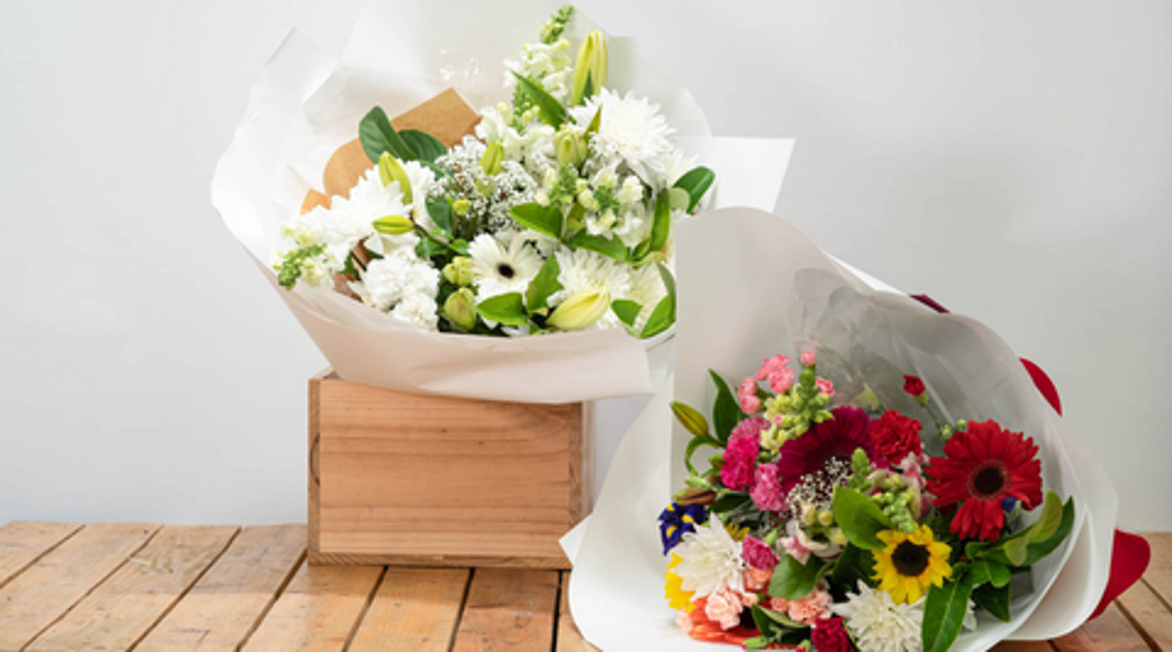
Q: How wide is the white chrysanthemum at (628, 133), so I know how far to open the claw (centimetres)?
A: About 9.3 centimetres.
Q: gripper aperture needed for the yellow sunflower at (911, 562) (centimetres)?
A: Close to 6.0 centimetres.
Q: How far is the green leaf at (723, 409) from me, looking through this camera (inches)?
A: 49.3 inches from the camera.
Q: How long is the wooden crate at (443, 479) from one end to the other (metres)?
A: It comes to about 0.276 metres.
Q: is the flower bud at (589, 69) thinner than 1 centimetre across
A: No
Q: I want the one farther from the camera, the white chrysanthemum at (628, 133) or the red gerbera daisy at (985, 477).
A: The white chrysanthemum.
